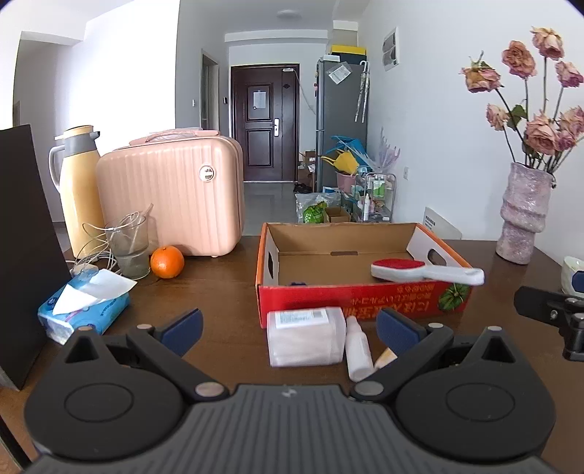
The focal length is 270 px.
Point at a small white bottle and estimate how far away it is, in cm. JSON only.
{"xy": [360, 362], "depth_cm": 26.6}
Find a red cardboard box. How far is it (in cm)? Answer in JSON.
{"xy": [329, 257], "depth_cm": 54.2}
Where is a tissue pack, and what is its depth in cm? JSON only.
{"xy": [104, 310], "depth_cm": 31.3}
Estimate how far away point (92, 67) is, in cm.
196.7
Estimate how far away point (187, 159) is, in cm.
43.9
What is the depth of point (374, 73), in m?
2.280
